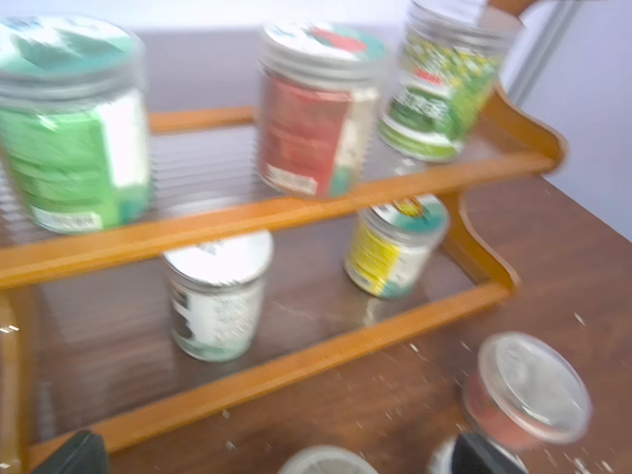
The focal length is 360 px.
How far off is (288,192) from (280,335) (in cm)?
15.5

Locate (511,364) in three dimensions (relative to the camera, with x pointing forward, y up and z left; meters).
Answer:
(0.309, -0.093, -0.150)

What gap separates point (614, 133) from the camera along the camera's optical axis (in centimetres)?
63.2

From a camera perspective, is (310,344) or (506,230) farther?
(506,230)

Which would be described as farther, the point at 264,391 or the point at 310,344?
the point at 310,344

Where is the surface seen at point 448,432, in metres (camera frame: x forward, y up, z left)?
(0.329, -0.154, -0.108)

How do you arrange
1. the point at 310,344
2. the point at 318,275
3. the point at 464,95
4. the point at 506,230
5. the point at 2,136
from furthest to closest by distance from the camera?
the point at 506,230 > the point at 318,275 > the point at 310,344 > the point at 464,95 > the point at 2,136

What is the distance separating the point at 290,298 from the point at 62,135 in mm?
260

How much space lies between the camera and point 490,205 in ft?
1.910

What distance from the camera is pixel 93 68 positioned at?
0.494 ft

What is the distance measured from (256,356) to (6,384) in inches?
7.34

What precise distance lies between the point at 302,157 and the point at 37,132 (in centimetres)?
14.3

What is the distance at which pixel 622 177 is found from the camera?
0.633m

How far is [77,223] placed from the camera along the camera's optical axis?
0.611ft

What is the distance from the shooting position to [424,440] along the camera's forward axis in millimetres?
319

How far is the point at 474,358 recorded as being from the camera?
0.386m

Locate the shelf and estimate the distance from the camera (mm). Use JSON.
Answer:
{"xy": [146, 240], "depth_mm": 191}

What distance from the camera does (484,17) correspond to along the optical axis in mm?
285
